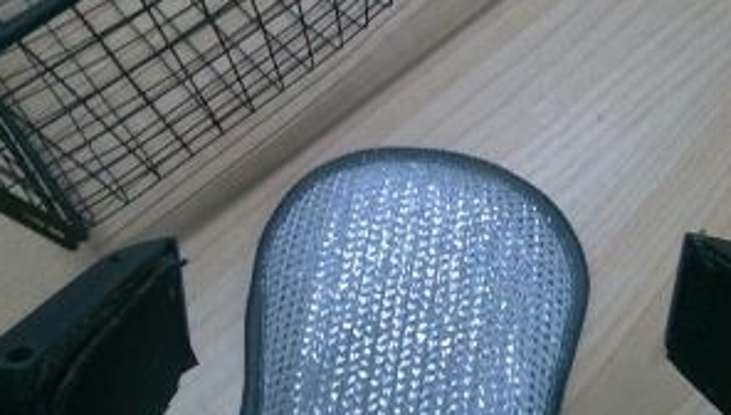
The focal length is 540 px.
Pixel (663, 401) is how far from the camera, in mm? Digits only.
152

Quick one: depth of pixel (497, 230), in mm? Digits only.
168

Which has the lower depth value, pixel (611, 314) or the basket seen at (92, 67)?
pixel (611, 314)

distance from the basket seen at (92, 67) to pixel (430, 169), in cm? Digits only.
14

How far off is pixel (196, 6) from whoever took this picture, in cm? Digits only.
21

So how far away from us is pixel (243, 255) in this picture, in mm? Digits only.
181

